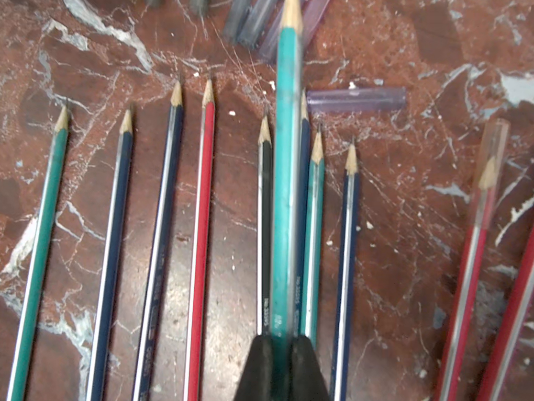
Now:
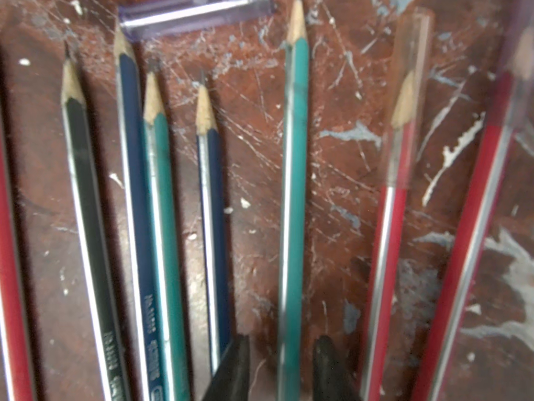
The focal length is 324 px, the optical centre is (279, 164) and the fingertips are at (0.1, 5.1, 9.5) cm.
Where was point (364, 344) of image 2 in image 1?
[448, 340]
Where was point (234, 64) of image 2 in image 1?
[371, 134]
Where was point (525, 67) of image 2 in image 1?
out of view
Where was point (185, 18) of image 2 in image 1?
[347, 103]
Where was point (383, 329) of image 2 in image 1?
[464, 330]
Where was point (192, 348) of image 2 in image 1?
[320, 322]
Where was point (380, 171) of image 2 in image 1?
[467, 217]
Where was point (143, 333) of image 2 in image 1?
[292, 302]
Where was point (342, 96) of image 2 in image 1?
[443, 164]
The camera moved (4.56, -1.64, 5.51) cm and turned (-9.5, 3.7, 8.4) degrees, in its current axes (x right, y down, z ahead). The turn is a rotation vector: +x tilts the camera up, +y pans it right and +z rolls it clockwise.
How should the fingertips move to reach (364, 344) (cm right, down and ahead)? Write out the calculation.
In image 1: (448, 340)
Lens distortion: small
Without the rotation = (448, 340) rotated by (9.5, -3.7, -8.4) degrees = (430, 250)
Shift in y = 250 - 344 = -94 px
Pixels from centre = 250 - 164 = 86 px
Depth = (focal length · move down - pixels from centre · move ahead) / shift = (324 · (-1.64) - 86 · 5.51) / (-94) = (-531.36 - 473.86) / (-94) = -1005.22 / (-94) = 10.7 cm
Right of the camera ≈ 2.8 cm
Down from the camera ≈ 5.6 cm
Offset = (right, down, depth) - fingertips = (2.8, 5.6, 10.7) - (0.1, 5.1, 9.5) = (2.7, 0.5, 1.2) cm
If I closed now, would that point be between the fingertips? maybe
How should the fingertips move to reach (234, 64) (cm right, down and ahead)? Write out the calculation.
In image 1: (371, 134)
Lens distortion: small
Without the rotation = (371, 134) rotated by (9.5, -3.7, -8.4) degrees = (342, 68)
Shift in x = 342 - 234 = 108 px
Pixels from centre = 342 - 279 = 63 px
Depth = (focal length · move right - pixels from centre · move ahead) / shift = (324 · 4.56 - 63 · 5.51) / 108 = (1477.44 - 347.13) / 108 = 1130.31 / 108 = 10.5 cm
Right of the camera ≈ -1.5 cm
Down from the camera ≈ -3.0 cm
Offset = (right, down, depth) - fingertips = (-1.5, -3.0, 10.5) - (0.1, 5.1, 9.5) = (-1.6, -8.1, 1.0) cm
If I closed now, would that point be between the fingertips? no
